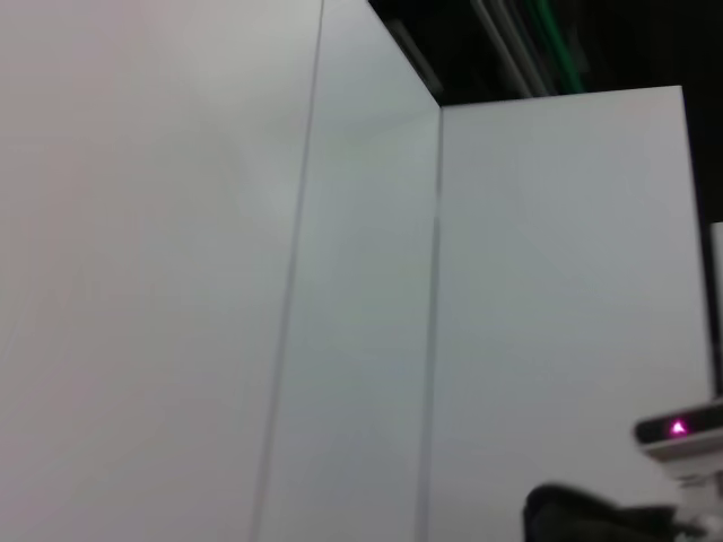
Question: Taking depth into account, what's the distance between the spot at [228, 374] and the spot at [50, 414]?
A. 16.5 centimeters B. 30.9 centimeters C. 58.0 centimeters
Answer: A

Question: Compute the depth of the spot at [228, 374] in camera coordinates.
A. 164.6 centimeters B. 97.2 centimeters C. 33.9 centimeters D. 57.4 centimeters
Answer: D

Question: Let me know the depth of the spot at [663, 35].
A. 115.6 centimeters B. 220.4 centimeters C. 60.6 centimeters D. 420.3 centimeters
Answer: B

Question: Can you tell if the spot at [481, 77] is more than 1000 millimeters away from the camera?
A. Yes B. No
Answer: A

